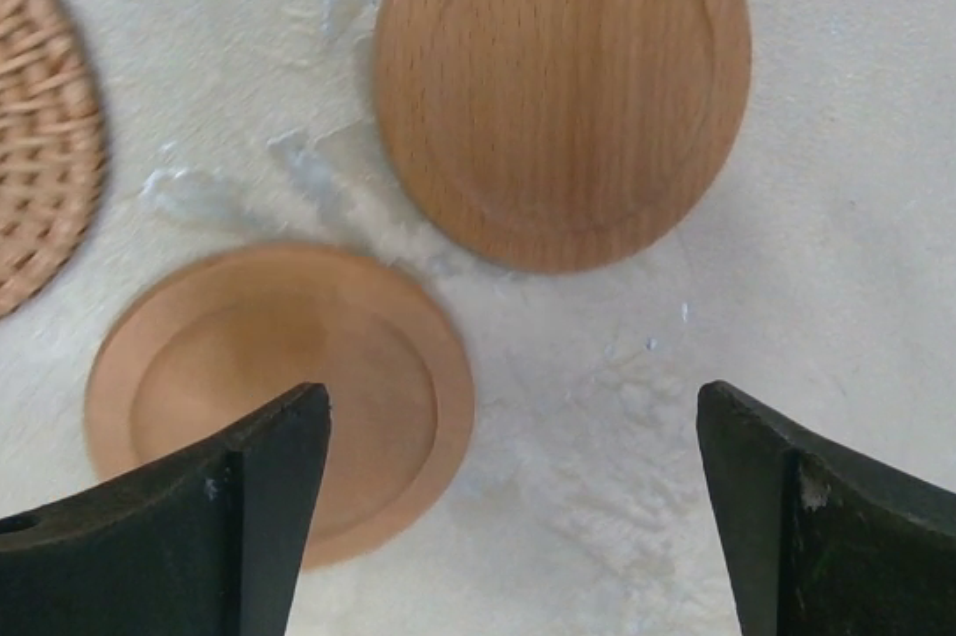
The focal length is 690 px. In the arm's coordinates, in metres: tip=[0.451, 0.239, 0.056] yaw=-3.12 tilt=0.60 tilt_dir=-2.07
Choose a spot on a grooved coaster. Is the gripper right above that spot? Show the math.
Grooved coaster: at (563, 67)
Going straight down, the gripper lands at: (472, 336)
Offset right in the image ≈ 0.021 m
Offset up in the image ≈ 0.066 m
Image right, in the arm's axes = (cos(yaw), sin(yaw)) = (cos(-3.12), sin(-3.12)) = (-1.000, -0.022)
Image up, in the arm's axes = (-sin(yaw), cos(yaw)) = (0.022, -1.000)
Move = offset right × image right + offset up × image up = 0.021 × (-1.000, -0.022) + 0.066 × (0.022, -1.000) = (-0.020, -0.066) m
New position = tip + move = (0.451, 0.239) + (-0.020, -0.066) = (0.431, 0.173) m
Length of the move = √((-0.020)² + (-0.066)²) = 0.069 m
Lined up (within 0.02 m)? 0.069 ≥ 0.02, so no
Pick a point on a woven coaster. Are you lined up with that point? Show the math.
Woven coaster: at (23, 129)
Going straight down, the gripper lands at: (472, 336)
Offset right in the image ≈ -0.086 m
Offset up in the image ≈ 0.057 m
Image right, in the arm's axes = (cos(yaw), sin(yaw)) = (cos(-3.12), sin(-3.12)) = (-1.000, -0.022)
Image up, in the arm's axes = (-sin(yaw), cos(yaw)) = (0.022, -1.000)
Move = offset right × image right + offset up × image up = -0.086 × (-1.000, -0.022) + 0.057 × (0.022, -1.000) = (0.087, -0.055) m
New position = tip + move = (0.451, 0.239) + (0.087, -0.055) = (0.538, 0.184) m
Length of the move = √(0.087² + (-0.055)²) = 0.103 m
Lined up (within 0.02 m)? 0.103 ≥ 0.02, so no
